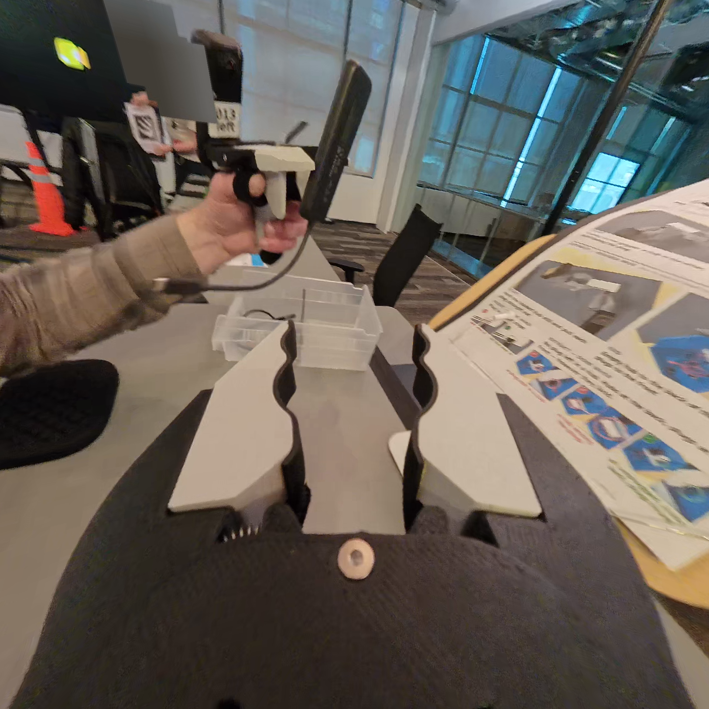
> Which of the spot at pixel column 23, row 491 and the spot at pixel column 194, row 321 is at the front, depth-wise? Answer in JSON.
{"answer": "spot at pixel column 23, row 491"}
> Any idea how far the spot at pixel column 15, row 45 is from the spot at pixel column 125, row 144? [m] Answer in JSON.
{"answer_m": 1.33}
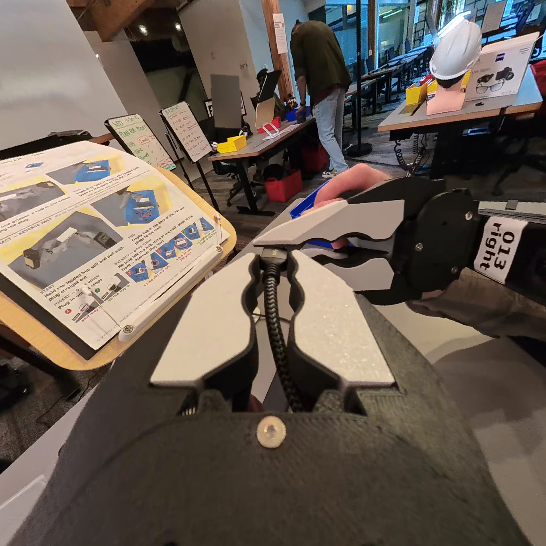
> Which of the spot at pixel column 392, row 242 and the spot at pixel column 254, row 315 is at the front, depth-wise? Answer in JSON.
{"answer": "spot at pixel column 392, row 242"}
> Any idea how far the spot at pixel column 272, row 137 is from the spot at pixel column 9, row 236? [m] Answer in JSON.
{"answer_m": 2.62}
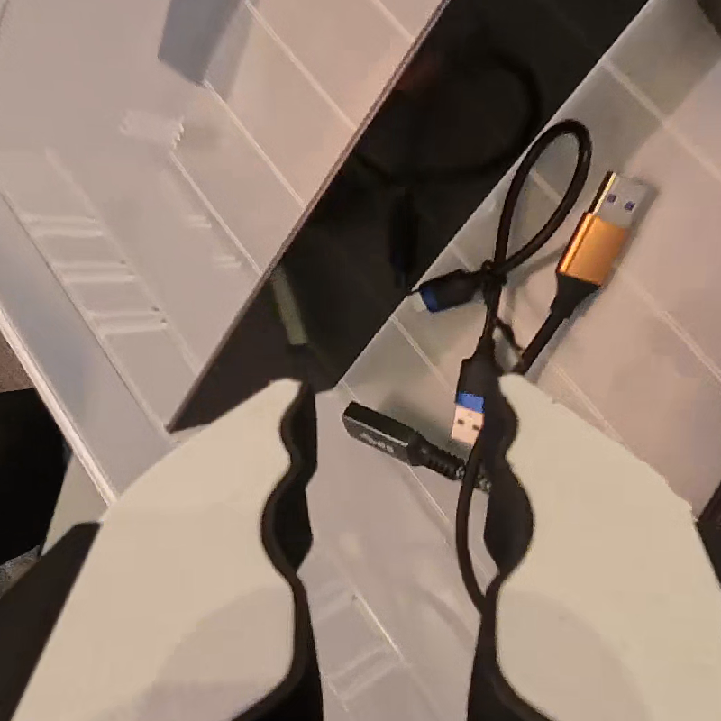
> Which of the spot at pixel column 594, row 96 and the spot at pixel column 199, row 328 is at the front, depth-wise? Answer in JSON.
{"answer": "spot at pixel column 594, row 96"}
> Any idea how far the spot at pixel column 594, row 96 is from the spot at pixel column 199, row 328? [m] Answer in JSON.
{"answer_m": 0.15}
